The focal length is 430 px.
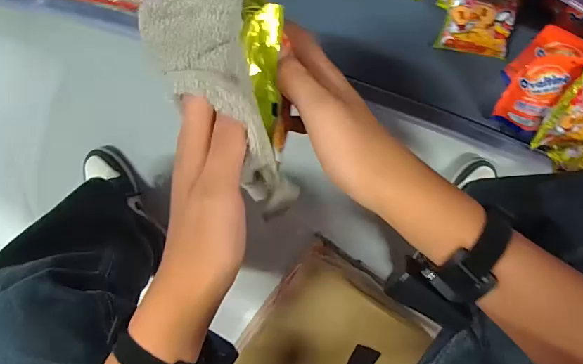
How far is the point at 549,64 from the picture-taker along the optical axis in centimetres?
47.7

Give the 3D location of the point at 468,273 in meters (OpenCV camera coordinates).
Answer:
(0.112, 0.059, 0.255)

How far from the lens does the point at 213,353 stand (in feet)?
1.046

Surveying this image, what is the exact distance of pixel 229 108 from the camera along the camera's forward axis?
0.746 ft

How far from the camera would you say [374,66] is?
0.670 meters

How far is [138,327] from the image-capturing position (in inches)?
10.14

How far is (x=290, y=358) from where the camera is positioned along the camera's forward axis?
1.641 feet

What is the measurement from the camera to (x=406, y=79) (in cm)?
66.6

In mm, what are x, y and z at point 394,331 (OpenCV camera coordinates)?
(122, 185, 498)

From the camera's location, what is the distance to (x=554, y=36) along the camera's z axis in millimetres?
471

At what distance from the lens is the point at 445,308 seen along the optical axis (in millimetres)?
293

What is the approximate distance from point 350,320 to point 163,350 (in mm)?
292

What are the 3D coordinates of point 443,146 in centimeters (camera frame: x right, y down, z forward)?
(29.3, -7.1, 79.8)
